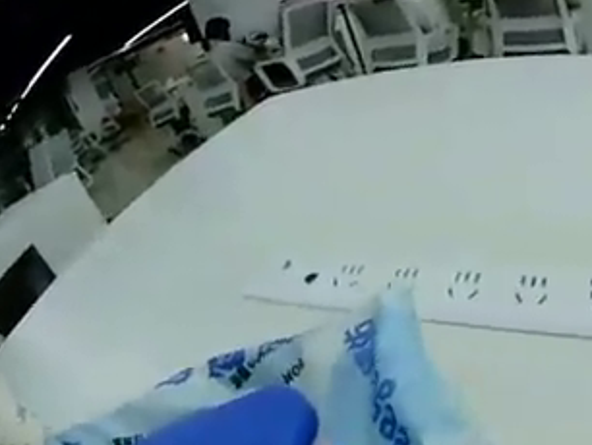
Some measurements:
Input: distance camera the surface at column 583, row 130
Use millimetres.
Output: About 335 millimetres.
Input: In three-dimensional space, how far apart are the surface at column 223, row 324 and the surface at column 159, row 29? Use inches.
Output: About 205.9 inches.
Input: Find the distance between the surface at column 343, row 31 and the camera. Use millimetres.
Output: About 2506 millimetres.
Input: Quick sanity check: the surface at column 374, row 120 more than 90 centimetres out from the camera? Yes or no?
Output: No.
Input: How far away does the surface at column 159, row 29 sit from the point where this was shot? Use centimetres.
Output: About 455.6 centimetres.
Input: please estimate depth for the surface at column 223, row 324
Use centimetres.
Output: About 30.6 centimetres.
